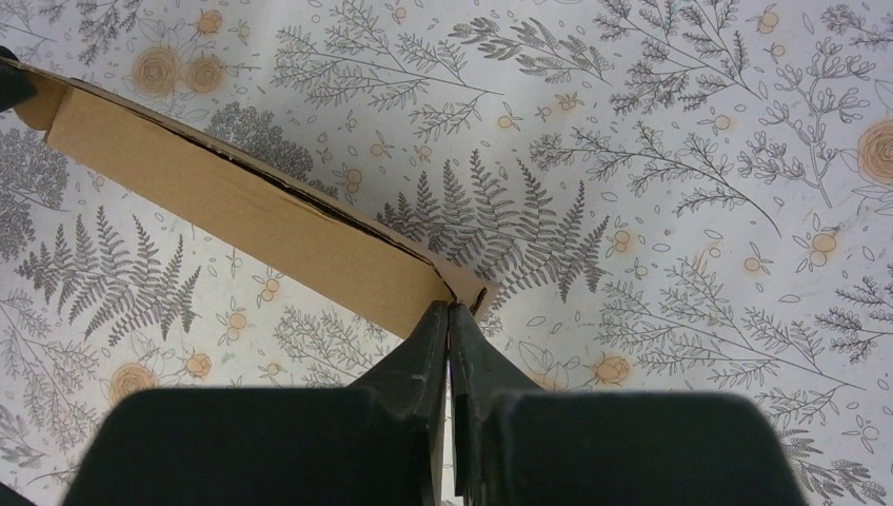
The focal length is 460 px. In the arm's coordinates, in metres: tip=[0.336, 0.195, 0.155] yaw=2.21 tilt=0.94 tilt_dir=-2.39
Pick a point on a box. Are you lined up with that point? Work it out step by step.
Box: pixel (373, 271)
Spot straight below the gripper: (487, 299)
Offset right in the image ≈ -0.030 m
Offset up in the image ≈ 0.015 m
Image right, in the arm's axes = (cos(yaw), sin(yaw)) = (cos(2.21), sin(2.21)) = (-0.597, 0.803)
Image up, in the arm's axes = (-sin(yaw), cos(yaw)) = (-0.803, -0.597)
Move = offset right × image right + offset up × image up = -0.030 × (-0.597, 0.803) + 0.015 × (-0.803, -0.597) = (0.006, -0.033) m
Goal = tip + move = (0.336, 0.195) + (0.006, -0.033) = (0.342, 0.162) m
Length of the move = √(0.006² + (-0.033)²) = 0.034 m
Lined up (within 0.02 m)? 0.034 ≥ 0.02, so no
